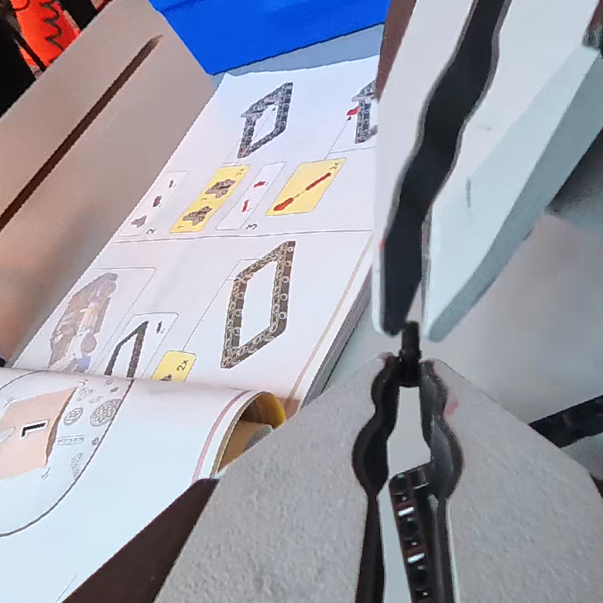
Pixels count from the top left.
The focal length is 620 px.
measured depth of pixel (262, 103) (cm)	44
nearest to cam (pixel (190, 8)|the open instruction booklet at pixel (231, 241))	open instruction booklet at pixel (231, 241)
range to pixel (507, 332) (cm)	21
